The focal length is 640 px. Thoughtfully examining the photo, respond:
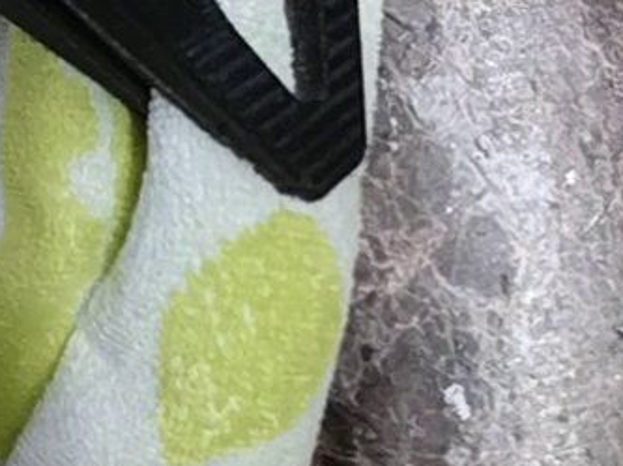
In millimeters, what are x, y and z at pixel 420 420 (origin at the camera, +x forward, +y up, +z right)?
(125, -38, 22)

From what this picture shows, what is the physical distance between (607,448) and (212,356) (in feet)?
0.30

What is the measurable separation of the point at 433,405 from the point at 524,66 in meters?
0.07

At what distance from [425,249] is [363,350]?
0.02 metres

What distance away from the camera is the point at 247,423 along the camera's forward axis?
93mm

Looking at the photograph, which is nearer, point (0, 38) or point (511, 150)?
point (0, 38)

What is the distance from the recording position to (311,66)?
0.09 meters

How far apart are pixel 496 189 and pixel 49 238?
86mm

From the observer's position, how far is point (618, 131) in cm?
12.9

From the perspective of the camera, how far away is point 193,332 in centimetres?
9.2

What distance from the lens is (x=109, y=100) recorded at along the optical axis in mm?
97

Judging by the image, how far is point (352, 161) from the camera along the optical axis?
101mm

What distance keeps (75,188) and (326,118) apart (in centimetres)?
4.1

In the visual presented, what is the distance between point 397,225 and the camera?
0.13m

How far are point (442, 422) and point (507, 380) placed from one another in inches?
0.62

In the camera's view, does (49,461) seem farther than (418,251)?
No

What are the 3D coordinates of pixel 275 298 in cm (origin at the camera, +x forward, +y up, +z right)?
(9.4, -1.0, -0.5)

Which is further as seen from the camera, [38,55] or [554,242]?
[554,242]

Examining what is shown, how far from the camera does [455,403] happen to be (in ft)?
0.41

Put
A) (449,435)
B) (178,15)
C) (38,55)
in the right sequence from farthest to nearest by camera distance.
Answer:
1. (449,435)
2. (38,55)
3. (178,15)

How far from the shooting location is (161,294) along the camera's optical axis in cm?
9.2

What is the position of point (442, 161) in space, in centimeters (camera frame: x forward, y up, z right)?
(12.7, 1.4, 2.6)

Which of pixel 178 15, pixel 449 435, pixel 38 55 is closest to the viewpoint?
pixel 178 15
